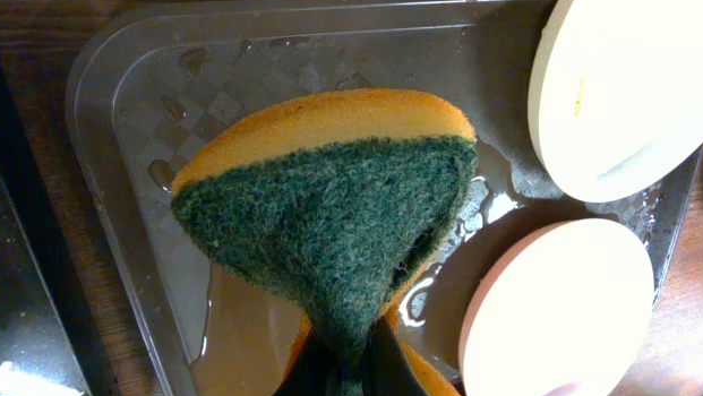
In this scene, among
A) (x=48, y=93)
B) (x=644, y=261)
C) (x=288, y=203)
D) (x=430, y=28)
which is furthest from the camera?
(x=644, y=261)

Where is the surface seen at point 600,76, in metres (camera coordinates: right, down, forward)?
(0.164, -0.080, 0.238)

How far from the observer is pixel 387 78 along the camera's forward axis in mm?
200

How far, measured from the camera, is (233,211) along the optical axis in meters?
0.070

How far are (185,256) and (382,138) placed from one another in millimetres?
163

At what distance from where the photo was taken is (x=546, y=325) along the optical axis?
304mm

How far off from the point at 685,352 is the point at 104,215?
0.586 m

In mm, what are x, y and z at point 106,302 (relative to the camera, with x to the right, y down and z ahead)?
(-127, 55, 191)

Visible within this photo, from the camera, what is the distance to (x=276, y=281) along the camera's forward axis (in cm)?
7.7

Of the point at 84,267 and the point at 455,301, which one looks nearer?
the point at 84,267

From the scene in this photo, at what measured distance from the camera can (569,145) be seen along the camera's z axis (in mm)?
250

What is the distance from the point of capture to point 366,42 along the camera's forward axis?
0.190m

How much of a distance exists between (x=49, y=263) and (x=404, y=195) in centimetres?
18.9

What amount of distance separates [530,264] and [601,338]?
146 millimetres

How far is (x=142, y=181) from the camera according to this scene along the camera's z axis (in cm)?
17.7

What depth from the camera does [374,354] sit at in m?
0.073

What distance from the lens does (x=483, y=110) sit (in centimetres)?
22.6

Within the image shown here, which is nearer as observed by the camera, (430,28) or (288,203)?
(288,203)

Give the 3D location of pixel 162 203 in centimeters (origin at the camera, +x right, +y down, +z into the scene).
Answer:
(-9.4, 0.3, 18.3)

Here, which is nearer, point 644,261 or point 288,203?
point 288,203

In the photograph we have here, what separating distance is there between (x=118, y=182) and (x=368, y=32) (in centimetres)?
14.3

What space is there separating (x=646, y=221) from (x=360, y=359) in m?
0.350

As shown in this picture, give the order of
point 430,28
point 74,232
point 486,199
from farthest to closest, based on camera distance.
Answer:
point 486,199, point 430,28, point 74,232
